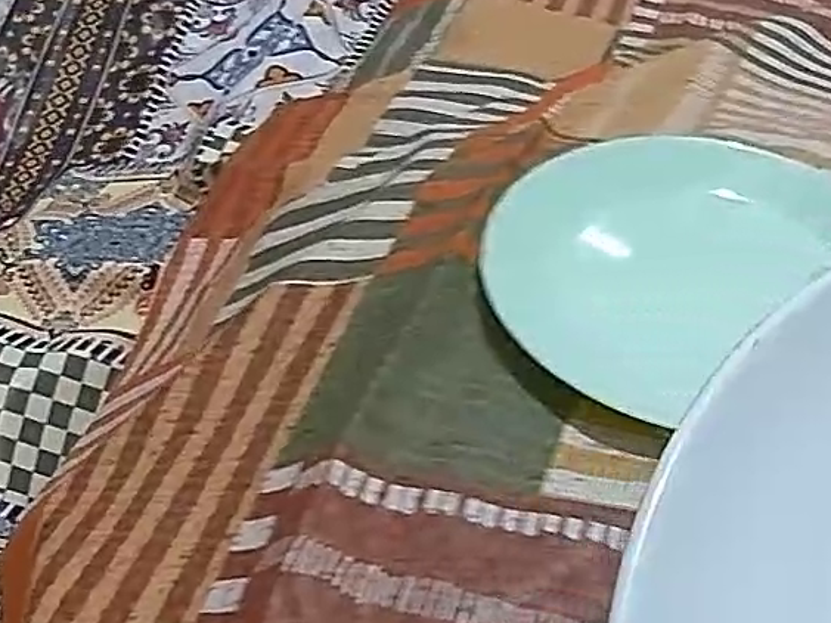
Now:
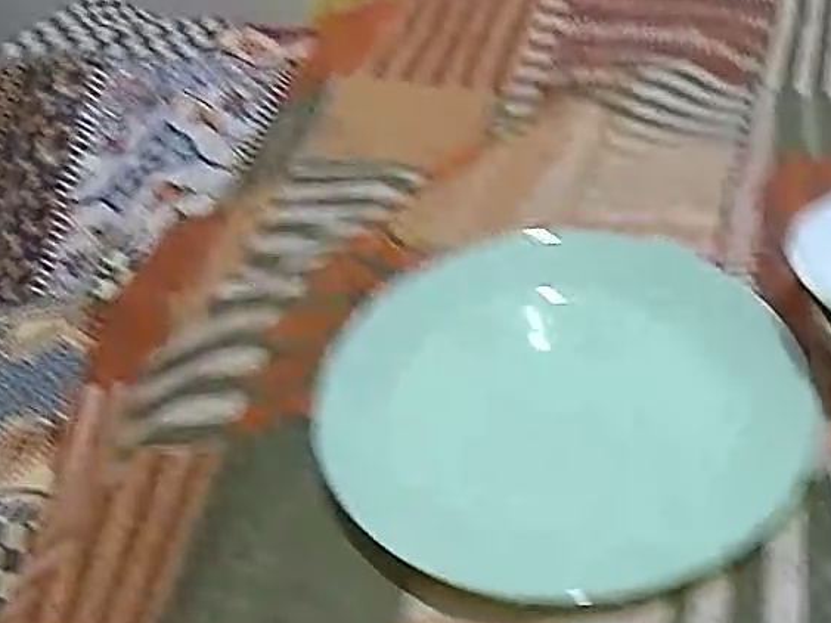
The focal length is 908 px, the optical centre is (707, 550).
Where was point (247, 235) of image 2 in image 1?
[371, 116]
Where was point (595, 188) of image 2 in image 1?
[725, 114]
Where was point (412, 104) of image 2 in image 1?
[535, 22]
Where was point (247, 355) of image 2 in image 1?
[387, 209]
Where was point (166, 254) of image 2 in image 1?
[278, 128]
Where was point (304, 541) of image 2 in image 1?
[464, 364]
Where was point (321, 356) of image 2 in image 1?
[478, 209]
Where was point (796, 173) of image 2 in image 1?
out of view
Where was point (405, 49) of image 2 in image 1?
out of view
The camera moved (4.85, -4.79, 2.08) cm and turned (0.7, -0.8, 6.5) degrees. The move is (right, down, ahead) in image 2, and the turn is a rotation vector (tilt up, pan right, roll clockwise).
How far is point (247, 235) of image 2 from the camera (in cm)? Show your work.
Match in image 1: (371, 116)
Lens distortion: too large to triangulate
Estimated depth ≈ 48.9 cm
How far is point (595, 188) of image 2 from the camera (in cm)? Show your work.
Match in image 1: (725, 114)
Lens distortion: too large to triangulate
Estimated depth ≈ 45.4 cm
